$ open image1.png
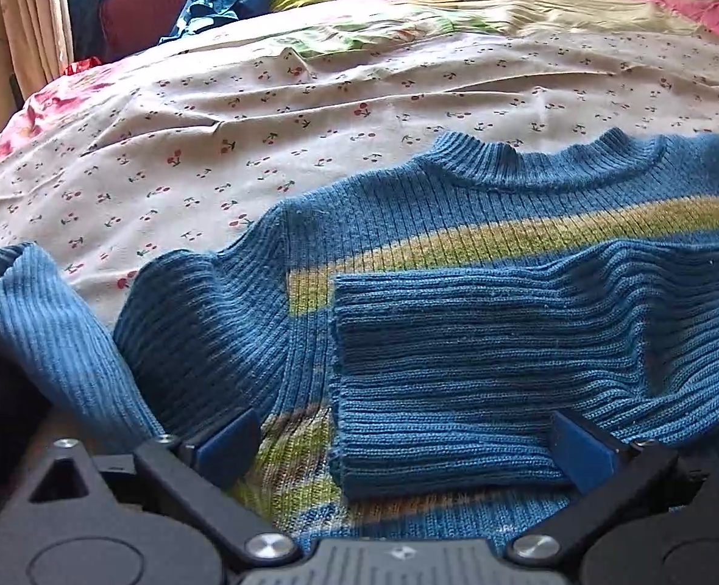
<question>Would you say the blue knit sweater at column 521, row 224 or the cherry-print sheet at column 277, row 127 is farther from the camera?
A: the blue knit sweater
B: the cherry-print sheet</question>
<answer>B: the cherry-print sheet</answer>
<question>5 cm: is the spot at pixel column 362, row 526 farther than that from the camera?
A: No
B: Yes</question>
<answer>B: Yes</answer>
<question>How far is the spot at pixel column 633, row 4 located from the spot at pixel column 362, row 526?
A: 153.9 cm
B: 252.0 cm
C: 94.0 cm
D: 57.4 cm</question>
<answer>C: 94.0 cm</answer>
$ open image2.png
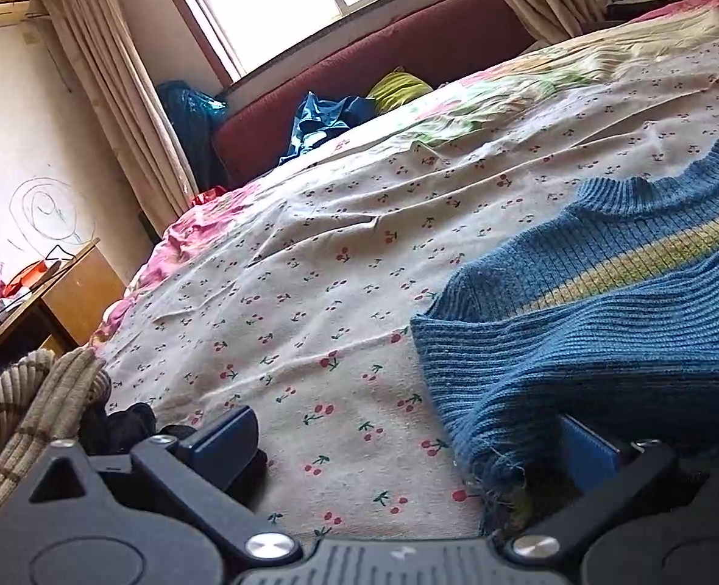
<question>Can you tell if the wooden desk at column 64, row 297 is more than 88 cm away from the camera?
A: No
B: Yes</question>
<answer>B: Yes</answer>
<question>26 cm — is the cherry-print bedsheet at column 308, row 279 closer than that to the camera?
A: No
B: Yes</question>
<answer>A: No</answer>
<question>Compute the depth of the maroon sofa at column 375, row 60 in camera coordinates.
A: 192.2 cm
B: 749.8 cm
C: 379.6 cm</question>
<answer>A: 192.2 cm</answer>
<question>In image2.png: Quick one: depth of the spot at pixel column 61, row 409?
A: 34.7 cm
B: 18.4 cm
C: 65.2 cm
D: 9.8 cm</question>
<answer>B: 18.4 cm</answer>
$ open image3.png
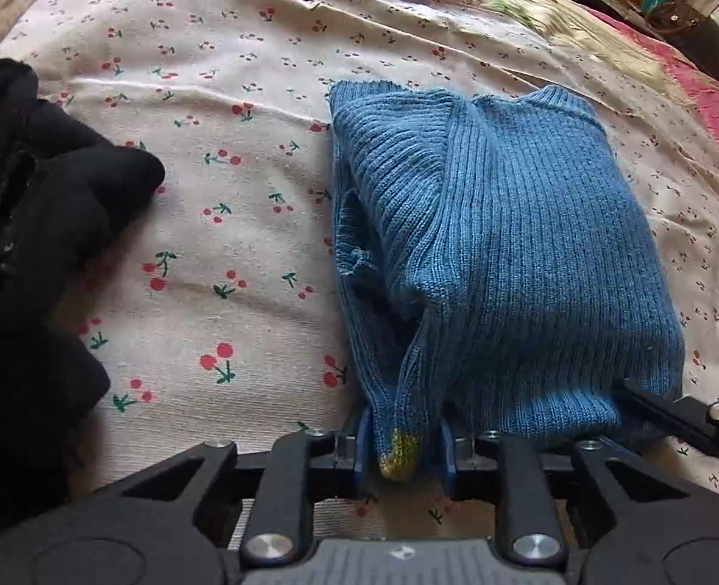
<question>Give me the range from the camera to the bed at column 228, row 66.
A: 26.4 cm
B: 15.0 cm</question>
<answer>A: 26.4 cm</answer>
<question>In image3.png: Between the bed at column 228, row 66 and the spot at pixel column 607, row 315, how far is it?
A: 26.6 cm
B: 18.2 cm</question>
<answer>A: 26.6 cm</answer>
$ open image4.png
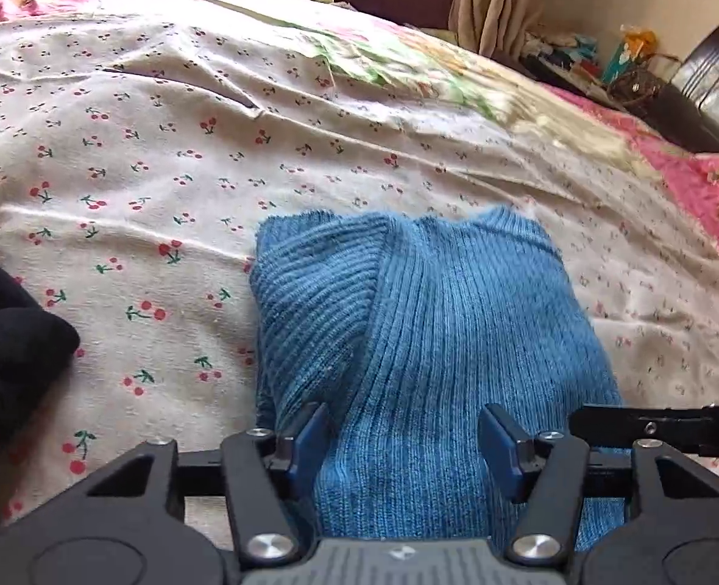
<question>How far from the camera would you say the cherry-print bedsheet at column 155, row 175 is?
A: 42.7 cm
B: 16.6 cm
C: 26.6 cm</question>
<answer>C: 26.6 cm</answer>
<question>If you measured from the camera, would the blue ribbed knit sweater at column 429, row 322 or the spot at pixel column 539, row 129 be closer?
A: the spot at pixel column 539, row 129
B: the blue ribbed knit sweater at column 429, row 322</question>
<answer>B: the blue ribbed knit sweater at column 429, row 322</answer>
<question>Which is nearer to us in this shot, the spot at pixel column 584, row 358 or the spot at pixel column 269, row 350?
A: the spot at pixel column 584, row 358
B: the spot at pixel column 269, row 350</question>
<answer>B: the spot at pixel column 269, row 350</answer>
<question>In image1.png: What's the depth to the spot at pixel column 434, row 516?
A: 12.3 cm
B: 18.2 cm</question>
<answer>A: 12.3 cm</answer>
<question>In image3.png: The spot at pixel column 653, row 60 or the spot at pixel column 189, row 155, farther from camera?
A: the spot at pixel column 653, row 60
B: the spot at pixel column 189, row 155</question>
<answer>A: the spot at pixel column 653, row 60</answer>
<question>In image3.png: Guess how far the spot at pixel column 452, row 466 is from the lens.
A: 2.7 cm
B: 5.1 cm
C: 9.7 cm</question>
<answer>C: 9.7 cm</answer>
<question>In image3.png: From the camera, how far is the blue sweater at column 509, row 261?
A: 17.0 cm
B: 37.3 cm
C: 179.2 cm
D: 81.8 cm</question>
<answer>A: 17.0 cm</answer>
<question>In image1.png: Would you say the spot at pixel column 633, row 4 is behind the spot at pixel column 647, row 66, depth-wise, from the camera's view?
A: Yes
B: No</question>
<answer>A: Yes</answer>
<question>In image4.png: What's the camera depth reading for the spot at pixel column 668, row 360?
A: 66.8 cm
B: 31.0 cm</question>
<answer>B: 31.0 cm</answer>
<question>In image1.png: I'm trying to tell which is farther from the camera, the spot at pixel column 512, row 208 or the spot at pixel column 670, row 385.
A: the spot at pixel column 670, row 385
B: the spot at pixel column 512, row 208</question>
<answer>B: the spot at pixel column 512, row 208</answer>
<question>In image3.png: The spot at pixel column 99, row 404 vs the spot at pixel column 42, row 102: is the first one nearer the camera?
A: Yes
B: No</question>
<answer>A: Yes</answer>
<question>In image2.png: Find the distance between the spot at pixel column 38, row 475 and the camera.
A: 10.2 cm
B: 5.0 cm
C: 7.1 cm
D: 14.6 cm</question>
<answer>C: 7.1 cm</answer>
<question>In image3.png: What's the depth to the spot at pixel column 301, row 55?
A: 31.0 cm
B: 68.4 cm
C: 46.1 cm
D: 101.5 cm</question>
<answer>A: 31.0 cm</answer>
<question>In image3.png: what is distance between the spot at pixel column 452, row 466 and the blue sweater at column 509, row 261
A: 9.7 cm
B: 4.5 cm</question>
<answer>A: 9.7 cm</answer>
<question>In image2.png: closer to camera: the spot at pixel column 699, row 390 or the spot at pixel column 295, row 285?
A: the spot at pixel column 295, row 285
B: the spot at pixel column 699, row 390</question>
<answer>B: the spot at pixel column 699, row 390</answer>
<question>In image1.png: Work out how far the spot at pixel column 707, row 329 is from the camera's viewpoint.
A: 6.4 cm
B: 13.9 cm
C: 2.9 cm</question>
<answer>B: 13.9 cm</answer>
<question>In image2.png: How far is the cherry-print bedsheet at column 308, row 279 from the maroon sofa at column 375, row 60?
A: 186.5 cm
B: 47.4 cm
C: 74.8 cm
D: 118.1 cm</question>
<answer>A: 186.5 cm</answer>
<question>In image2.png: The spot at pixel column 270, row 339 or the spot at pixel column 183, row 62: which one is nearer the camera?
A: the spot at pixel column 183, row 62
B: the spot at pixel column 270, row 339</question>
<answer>B: the spot at pixel column 270, row 339</answer>
